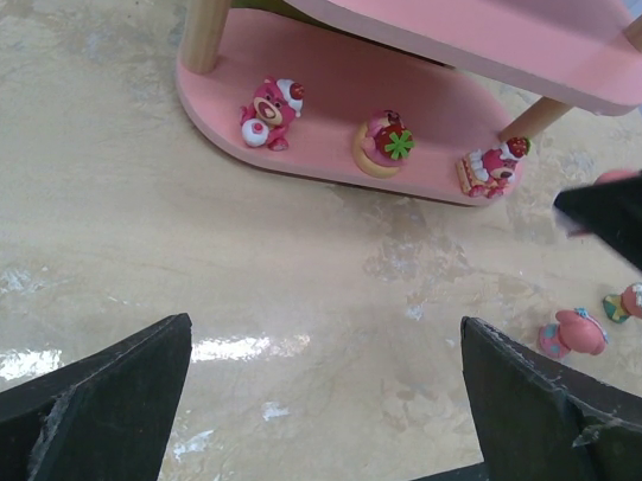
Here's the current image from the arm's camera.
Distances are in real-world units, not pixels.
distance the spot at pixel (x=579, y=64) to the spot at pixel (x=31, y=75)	17.0 inches.
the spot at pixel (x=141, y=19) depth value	17.6 inches.
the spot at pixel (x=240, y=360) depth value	14.0 inches.
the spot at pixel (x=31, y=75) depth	15.2 inches.
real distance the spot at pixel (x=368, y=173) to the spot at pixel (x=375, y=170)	0.3 inches.
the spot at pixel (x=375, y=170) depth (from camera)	17.0 inches.
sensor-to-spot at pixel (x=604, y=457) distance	2.5 inches.
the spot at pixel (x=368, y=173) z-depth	17.2 inches.
